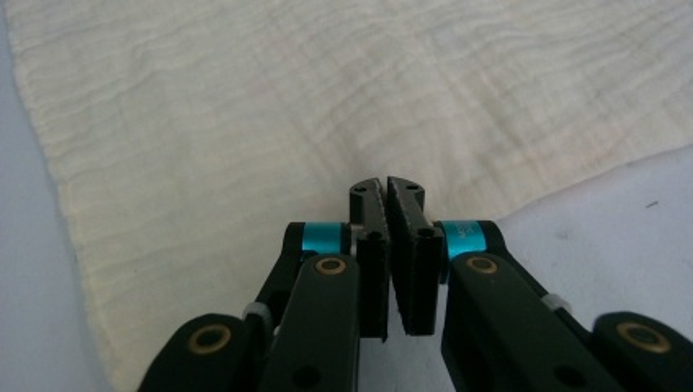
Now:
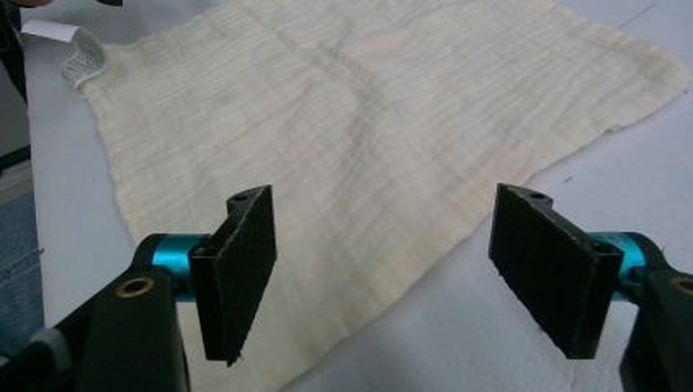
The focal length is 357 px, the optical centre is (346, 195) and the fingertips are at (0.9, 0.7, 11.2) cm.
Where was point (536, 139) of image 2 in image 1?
[638, 116]
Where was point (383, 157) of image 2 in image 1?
[412, 89]
